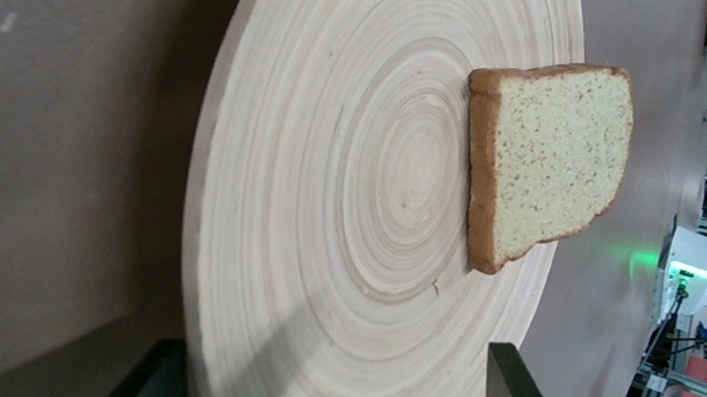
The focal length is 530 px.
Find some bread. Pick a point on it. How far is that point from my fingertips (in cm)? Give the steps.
Where the fingertips would meet: at (338, 354), depth ≈ 16.4 cm
Bread: at (549, 128), depth ≈ 30.1 cm
Forward = object depth − fingertip depth = 30.1 − 16.4 = 13.7 cm
Right of the fingertips ≈ 11.2 cm
Down from the fingertips ≈ -7.8 cm
Total distance = √(forward² + right² + down²) = √(13.7² + 11.2² + (-7.8)²) = 19.3 cm
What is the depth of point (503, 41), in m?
0.290
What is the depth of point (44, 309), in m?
0.136
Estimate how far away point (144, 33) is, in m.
0.146
